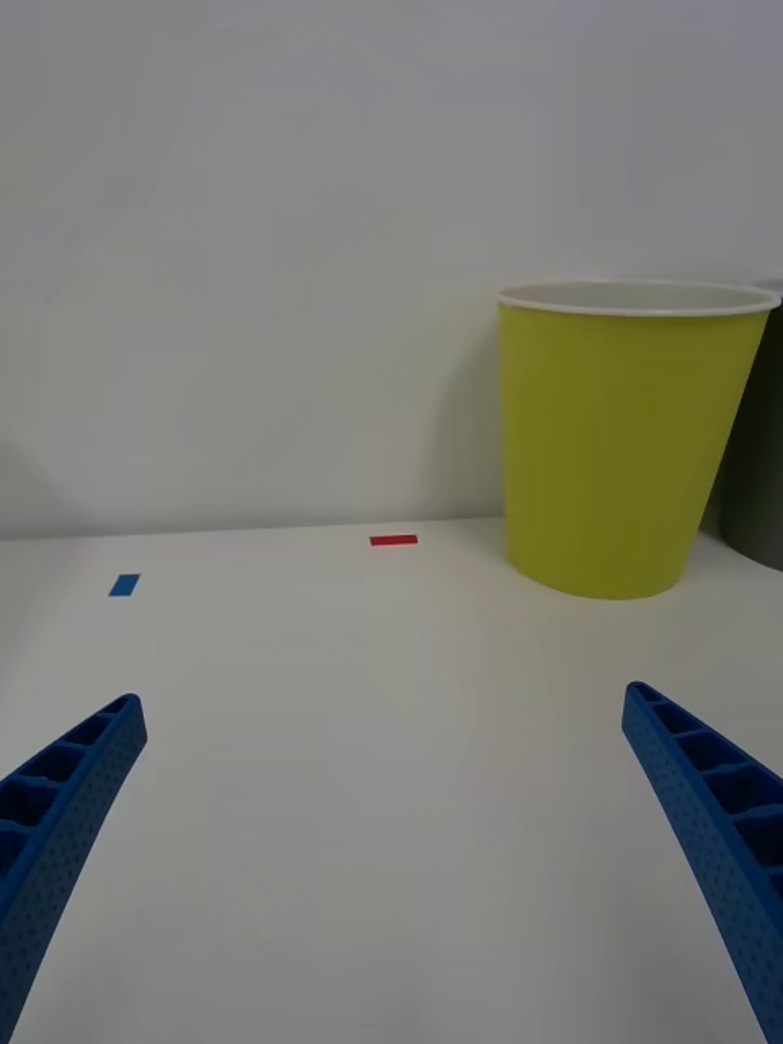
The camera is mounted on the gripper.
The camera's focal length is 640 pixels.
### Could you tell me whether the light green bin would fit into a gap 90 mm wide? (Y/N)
N

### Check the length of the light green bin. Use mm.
281

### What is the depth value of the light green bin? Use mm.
450

